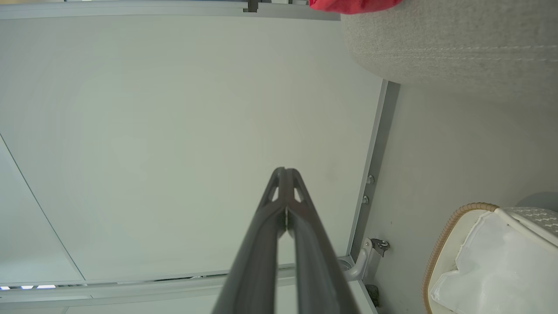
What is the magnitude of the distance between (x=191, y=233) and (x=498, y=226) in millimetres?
948

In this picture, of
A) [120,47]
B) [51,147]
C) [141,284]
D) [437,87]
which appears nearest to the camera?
[437,87]

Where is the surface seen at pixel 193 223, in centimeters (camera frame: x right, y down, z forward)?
(-35.0, 20.6, 87.4)

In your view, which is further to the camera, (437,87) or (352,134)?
(352,134)

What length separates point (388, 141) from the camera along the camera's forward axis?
32.16 inches

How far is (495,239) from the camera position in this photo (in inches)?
14.86

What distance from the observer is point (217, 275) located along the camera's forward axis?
1.04m

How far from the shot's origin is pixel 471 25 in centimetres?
14.2

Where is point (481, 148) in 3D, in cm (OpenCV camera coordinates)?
(46.0, -5.7, 46.9)

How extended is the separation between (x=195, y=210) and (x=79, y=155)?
0.42 metres

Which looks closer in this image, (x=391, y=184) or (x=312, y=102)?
(x=312, y=102)

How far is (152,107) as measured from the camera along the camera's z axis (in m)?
0.65

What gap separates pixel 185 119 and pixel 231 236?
1.718 feet

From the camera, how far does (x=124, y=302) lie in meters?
0.93

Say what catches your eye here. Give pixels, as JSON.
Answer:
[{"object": "clothing", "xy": [353, 5]}]

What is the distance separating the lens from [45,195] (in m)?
0.73

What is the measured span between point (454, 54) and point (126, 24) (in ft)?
2.37

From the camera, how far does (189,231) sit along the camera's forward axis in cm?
89.2
